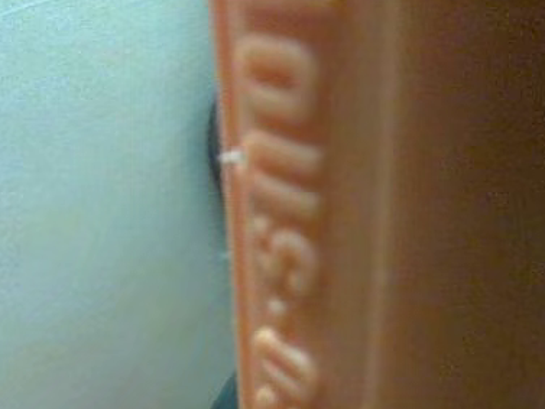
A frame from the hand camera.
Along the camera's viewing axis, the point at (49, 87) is 19.3 inches out.
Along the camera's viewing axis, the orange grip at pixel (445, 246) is 1.8 inches out.
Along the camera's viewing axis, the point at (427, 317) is 1.9 inches out.
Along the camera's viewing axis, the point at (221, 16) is 2.1 inches out.
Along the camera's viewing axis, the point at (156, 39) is 21.4 inches out.
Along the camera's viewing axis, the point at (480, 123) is 1.6 inches out.
